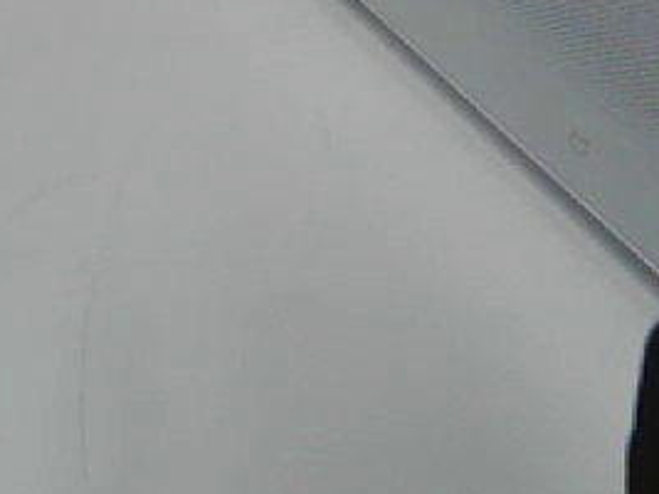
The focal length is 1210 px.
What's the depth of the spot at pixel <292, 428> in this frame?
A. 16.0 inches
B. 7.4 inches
A.
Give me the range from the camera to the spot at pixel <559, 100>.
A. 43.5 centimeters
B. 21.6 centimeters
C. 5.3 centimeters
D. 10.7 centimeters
A.
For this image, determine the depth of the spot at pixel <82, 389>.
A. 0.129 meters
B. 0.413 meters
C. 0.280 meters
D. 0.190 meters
B.
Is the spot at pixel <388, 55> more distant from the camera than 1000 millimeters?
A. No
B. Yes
A.
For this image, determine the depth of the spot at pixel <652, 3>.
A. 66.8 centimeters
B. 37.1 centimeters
B.
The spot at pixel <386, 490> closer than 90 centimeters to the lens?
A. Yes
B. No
A.
